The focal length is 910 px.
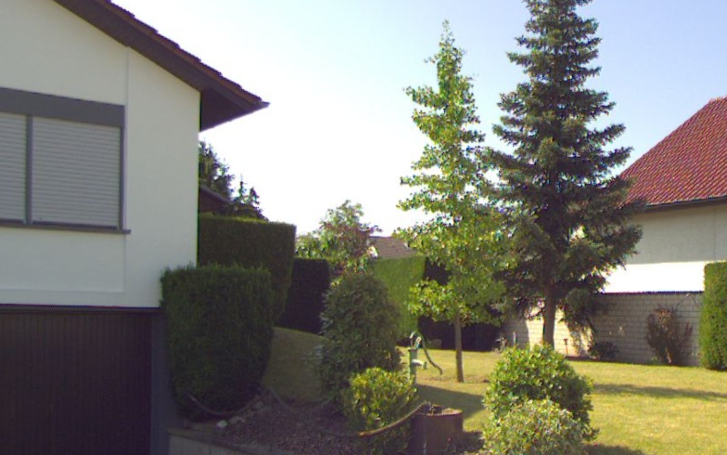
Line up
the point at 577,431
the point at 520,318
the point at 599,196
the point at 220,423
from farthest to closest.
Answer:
the point at 520,318 → the point at 599,196 → the point at 220,423 → the point at 577,431

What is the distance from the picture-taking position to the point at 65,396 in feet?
41.4

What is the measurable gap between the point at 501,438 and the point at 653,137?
23660 millimetres

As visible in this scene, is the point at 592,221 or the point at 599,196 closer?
the point at 599,196

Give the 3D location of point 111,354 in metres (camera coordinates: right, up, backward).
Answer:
(-3.53, -1.72, -13.06)

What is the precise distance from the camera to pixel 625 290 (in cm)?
2146

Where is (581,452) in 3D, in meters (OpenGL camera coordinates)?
(2.09, -2.06, -8.46)

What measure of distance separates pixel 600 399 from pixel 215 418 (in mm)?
5162

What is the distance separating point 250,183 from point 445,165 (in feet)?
163

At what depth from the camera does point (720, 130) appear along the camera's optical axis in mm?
25758

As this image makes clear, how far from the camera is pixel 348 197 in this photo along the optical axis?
253ft

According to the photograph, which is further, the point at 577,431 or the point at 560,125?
the point at 560,125

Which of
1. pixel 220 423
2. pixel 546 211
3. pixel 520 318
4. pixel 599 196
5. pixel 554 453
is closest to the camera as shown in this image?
pixel 554 453

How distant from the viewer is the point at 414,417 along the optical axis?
31.3ft

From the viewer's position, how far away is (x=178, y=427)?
12.4 meters

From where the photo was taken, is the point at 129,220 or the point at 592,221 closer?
the point at 129,220

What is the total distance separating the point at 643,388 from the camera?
12.1m

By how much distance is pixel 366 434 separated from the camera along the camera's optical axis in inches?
369

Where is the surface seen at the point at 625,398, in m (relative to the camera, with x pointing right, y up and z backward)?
(3.35, -2.09, -11.33)

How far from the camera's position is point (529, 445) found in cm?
722

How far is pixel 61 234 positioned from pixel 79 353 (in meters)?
1.60

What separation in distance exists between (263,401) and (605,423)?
5.27 m

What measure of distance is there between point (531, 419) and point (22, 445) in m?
7.83
